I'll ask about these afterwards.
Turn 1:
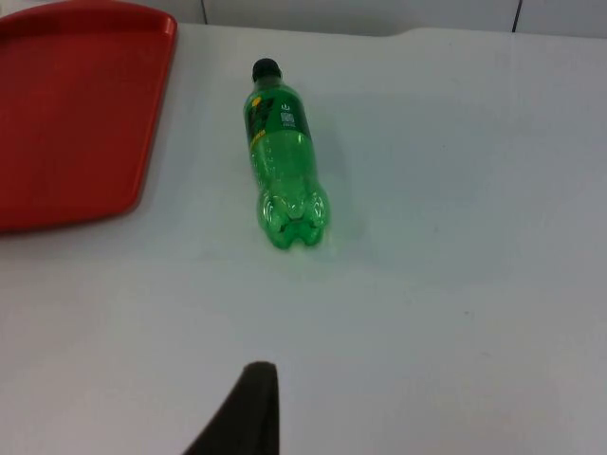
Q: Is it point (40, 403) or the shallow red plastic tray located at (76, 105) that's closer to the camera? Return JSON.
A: {"answer": "point (40, 403)"}
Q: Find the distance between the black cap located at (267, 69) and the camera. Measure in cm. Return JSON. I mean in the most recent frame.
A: {"answer_cm": 61}
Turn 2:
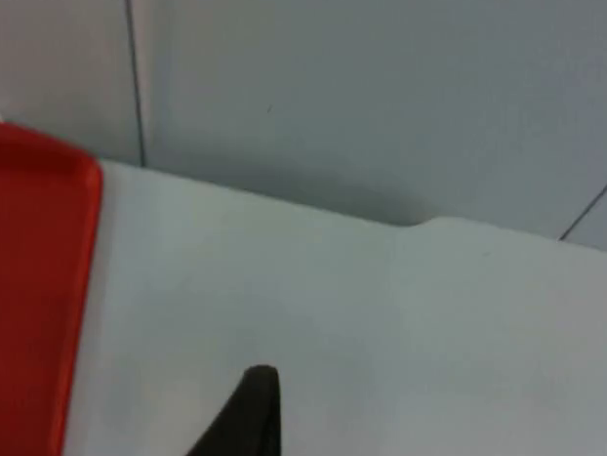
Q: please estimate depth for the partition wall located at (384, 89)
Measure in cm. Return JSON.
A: {"answer_cm": 45}
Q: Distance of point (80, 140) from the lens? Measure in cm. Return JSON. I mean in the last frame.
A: {"answer_cm": 55}
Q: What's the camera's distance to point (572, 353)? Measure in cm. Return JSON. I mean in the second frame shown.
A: {"answer_cm": 50}
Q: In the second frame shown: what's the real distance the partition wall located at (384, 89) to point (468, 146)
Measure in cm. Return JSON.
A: {"answer_cm": 9}
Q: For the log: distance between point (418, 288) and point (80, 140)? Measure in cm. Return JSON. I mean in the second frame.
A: {"answer_cm": 33}
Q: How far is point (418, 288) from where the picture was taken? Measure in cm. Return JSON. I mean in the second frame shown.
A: {"answer_cm": 51}
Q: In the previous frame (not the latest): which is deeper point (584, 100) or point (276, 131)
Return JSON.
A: {"answer": "point (584, 100)"}
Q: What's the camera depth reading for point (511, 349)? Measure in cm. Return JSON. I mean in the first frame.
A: {"answer_cm": 44}
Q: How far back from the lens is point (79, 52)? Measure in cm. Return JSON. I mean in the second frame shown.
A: {"answer_cm": 46}
